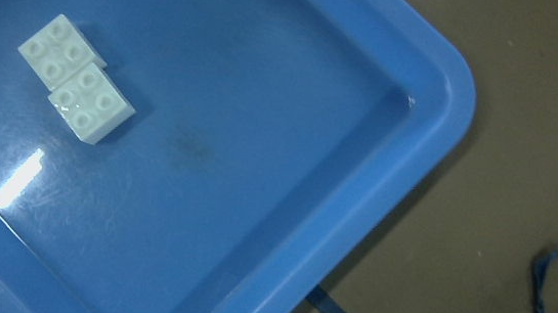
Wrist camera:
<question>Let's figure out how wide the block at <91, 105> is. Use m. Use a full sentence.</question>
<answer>The true width of the block at <91, 105> is 0.033 meters.</answer>
